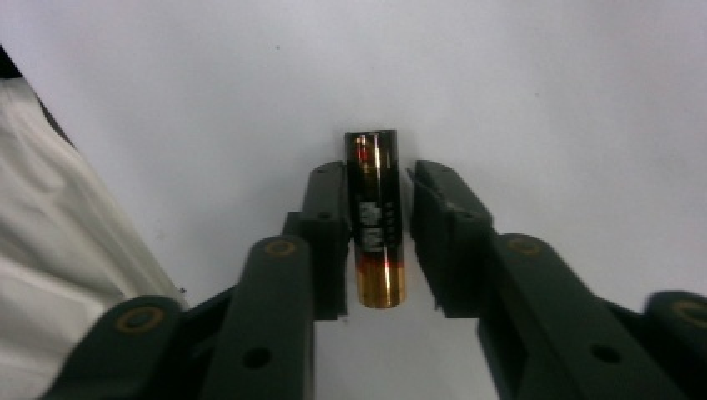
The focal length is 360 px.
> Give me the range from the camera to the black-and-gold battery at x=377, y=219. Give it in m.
~0.088 m
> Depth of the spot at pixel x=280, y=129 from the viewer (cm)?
~10.6 cm
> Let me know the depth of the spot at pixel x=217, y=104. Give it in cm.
~10.6 cm
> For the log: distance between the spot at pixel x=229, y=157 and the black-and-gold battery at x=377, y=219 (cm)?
~5.1 cm
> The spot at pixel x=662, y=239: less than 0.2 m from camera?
yes
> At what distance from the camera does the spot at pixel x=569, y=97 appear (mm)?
~101 mm
